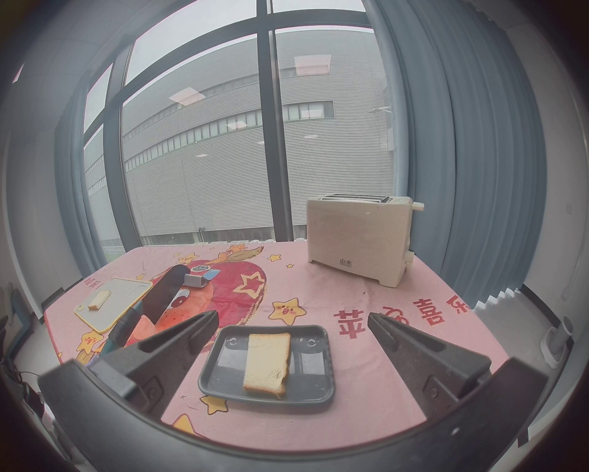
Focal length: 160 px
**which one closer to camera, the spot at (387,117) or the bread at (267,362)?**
the bread at (267,362)

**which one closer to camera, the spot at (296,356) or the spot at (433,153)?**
the spot at (296,356)

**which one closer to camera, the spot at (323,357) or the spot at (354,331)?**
the spot at (323,357)

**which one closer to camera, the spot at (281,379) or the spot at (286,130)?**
the spot at (281,379)

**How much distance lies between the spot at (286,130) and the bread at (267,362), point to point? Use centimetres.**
90.0 cm

